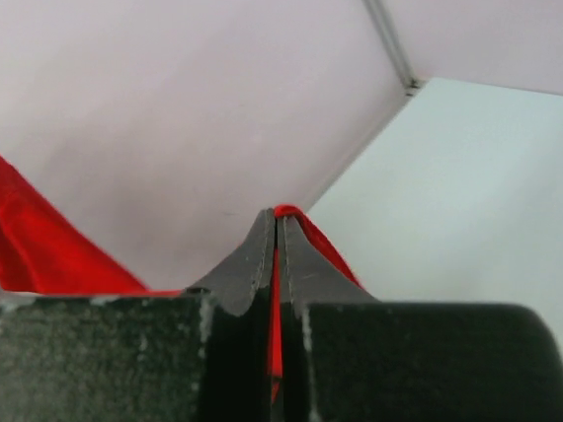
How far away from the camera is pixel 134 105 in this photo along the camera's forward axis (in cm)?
74.9

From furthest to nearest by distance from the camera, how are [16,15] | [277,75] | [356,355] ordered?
[277,75] → [16,15] → [356,355]

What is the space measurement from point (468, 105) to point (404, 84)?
0.609 ft

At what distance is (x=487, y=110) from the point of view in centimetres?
90.2

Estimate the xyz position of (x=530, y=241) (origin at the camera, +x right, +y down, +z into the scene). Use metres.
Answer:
(0.430, 0.052, 0.658)

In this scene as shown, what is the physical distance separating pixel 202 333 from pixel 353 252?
0.851m

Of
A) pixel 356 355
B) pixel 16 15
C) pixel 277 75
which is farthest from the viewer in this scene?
pixel 277 75

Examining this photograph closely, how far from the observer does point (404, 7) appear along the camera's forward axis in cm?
84.3

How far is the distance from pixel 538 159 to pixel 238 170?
0.625 metres

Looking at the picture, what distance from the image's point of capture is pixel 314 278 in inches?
3.04

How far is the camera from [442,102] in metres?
1.008

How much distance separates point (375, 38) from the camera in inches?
37.45

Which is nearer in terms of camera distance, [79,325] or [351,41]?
[79,325]

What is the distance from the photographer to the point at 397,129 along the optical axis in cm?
104.2

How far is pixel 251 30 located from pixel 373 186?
46.6 cm

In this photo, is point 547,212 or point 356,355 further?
point 547,212

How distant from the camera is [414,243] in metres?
0.788

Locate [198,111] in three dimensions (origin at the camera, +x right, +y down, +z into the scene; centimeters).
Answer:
(-17.7, -21.3, 81.1)

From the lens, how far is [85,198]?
76.8 cm

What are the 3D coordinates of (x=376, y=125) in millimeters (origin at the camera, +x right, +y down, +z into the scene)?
(265, -238, 1056)

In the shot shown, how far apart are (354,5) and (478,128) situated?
1.348 feet

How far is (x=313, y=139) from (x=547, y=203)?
0.514 m

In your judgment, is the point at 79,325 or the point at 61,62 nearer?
the point at 79,325
